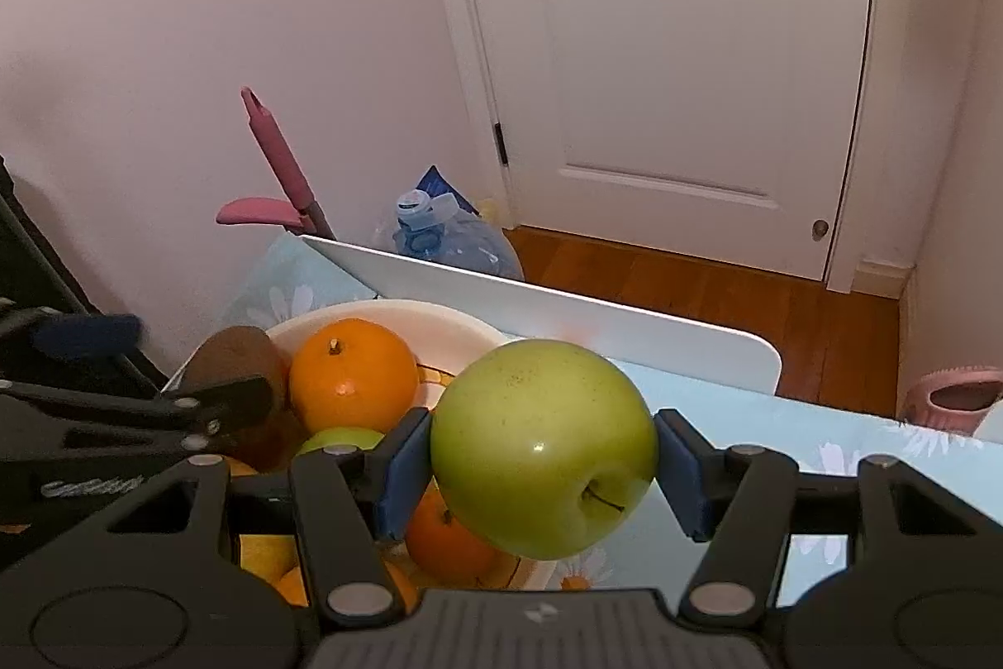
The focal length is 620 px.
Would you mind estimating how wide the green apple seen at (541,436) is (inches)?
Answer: 1.8
